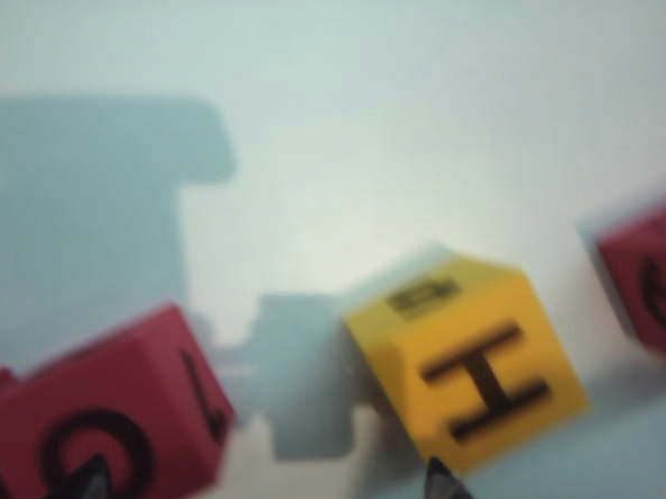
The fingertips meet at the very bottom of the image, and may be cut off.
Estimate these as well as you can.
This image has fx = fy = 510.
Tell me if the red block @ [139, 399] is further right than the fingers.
no

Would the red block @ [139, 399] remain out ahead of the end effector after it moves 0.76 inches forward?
yes

